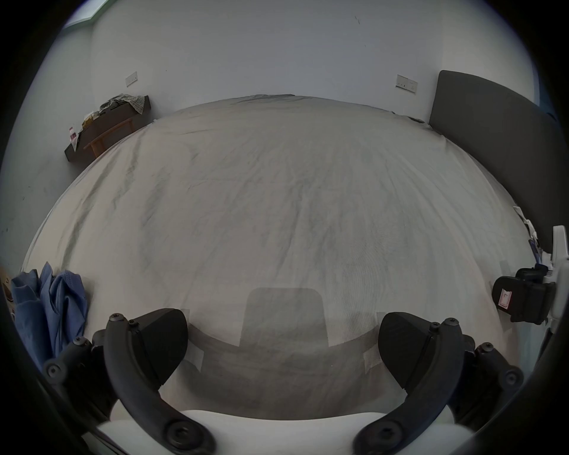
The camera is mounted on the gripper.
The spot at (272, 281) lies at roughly 9.9 cm from the camera.
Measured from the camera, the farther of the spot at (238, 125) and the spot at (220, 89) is the spot at (220, 89).
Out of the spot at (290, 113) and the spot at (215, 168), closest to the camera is the spot at (215, 168).
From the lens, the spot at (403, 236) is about 12.1 cm away.
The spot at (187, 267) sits 10.4 cm from the camera.
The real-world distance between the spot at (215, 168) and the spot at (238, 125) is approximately 22.0 cm.
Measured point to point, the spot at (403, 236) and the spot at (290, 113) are 46.3 cm apart.
